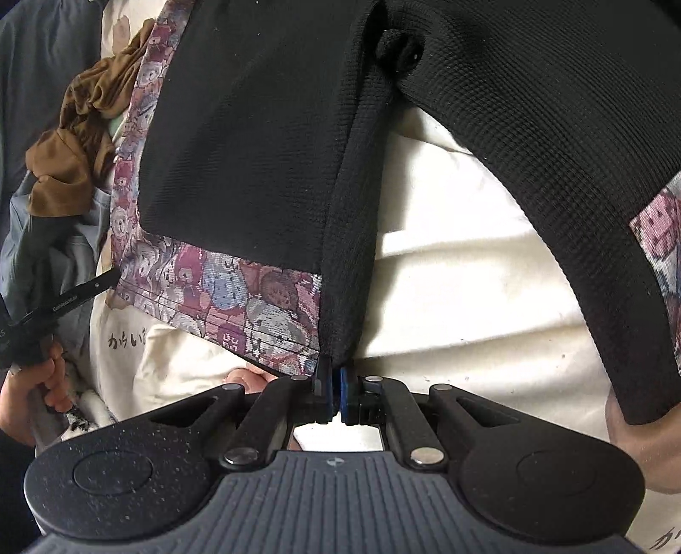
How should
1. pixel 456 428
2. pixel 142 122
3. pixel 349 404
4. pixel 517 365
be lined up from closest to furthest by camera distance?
1. pixel 456 428
2. pixel 349 404
3. pixel 517 365
4. pixel 142 122

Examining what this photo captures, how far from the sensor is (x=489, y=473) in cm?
4.8

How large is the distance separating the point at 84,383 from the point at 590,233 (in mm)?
574

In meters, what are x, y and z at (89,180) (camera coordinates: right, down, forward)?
(-0.335, -0.147, 0.310)

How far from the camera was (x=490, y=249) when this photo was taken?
0.11 meters

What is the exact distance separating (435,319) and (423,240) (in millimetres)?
33

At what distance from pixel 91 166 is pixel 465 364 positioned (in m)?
0.47

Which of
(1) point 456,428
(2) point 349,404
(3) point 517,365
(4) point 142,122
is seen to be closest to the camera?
(1) point 456,428

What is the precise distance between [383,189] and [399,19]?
3.69 inches

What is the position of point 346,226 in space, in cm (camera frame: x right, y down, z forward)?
(0.2, -2.7, 13.4)

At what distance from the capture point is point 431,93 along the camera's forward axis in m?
0.11

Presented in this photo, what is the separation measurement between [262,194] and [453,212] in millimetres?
100

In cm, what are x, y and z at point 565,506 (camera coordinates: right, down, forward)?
(3.9, 3.7, 3.5)

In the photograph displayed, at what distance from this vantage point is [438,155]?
121mm

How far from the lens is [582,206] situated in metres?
0.09

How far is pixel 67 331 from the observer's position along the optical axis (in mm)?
348

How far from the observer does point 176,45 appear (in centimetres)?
23.8

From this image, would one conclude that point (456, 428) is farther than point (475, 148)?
No

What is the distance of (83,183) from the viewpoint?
0.30 metres

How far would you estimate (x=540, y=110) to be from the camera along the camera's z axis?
9.1 centimetres

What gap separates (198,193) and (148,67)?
0.24 m

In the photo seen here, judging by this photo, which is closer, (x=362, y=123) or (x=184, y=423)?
(x=184, y=423)

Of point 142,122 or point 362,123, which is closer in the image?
point 362,123
